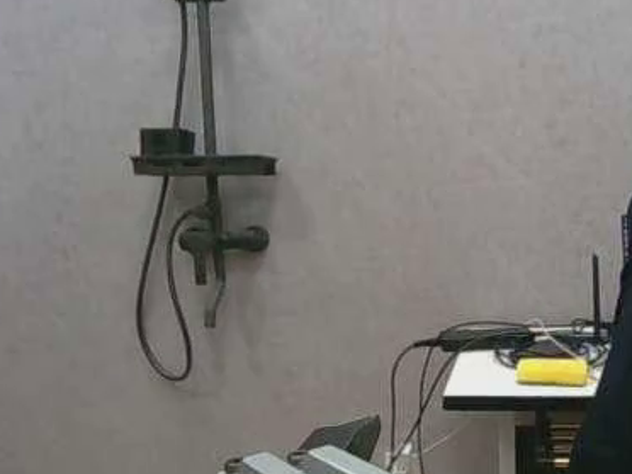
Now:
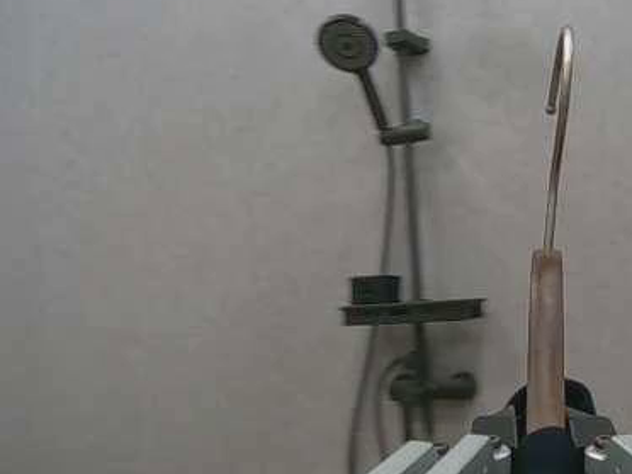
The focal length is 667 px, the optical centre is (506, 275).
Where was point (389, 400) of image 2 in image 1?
[180, 251]
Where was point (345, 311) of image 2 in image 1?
[135, 161]
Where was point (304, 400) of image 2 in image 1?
[88, 251]
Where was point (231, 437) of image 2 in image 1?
[2, 289]
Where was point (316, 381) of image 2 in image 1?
[101, 233]
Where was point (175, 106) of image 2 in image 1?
out of view
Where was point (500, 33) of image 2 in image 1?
out of view
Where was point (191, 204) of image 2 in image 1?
out of view
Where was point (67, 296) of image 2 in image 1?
out of view
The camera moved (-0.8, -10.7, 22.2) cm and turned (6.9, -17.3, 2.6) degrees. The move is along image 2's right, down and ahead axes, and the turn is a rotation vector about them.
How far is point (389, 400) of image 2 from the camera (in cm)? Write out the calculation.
In image 1: (180, 251)
Lens distortion: small
With the camera's turn undone = (180, 251) rotated by (-6.9, 17.3, -2.6) degrees = (404, 340)
Disparity in y = 340 - 400 = -60 px
Pixels from centre = 340 - 275 = 65 px
Depth = (focal length × move down - pixels from centre × move ahead) / disparity = (667 × (-10.7) - 65 × 22.2) / (-60) = (-7136.9 - 1443) / (-60) = -8579.9 / (-60) = 143.0 cm
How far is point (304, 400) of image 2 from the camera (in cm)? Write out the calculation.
In image 1: (88, 251)
Lens distortion: small
With the camera's turn undone = (88, 251) rotated by (-6.9, 17.3, -2.6) degrees = (330, 343)
Disparity in y = 343 - 400 = -57 px
Pixels from centre = 343 - 275 = 68 px
Depth = (focal length × move down - pixels from centre × move ahead) / disparity = (667 × (-10.7) - 68 × 22.2) / (-57) = (-7136.9 - 1509.6) / (-57) = -8646.5 / (-57) = 151.7 cm
